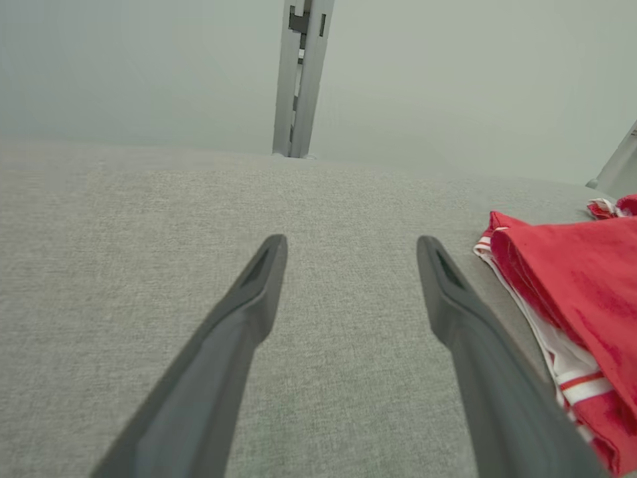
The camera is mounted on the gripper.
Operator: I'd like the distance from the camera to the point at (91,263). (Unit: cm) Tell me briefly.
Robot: Approximately 20 cm.
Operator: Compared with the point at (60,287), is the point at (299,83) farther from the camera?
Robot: yes
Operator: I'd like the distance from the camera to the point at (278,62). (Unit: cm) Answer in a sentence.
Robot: It's 56 cm away.
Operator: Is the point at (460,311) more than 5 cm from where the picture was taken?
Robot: yes
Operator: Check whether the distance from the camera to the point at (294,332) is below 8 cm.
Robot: no
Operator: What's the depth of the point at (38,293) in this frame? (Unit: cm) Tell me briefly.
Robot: Roughly 18 cm from the viewpoint.
